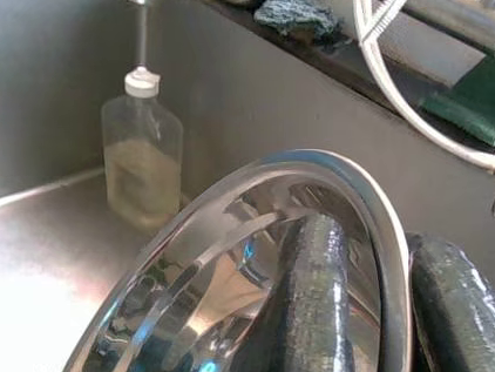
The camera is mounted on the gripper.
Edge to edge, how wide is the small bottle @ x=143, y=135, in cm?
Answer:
I'd estimate 7.8 cm.
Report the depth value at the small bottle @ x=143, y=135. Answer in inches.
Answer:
The camera is 17.5 in from the small bottle @ x=143, y=135.
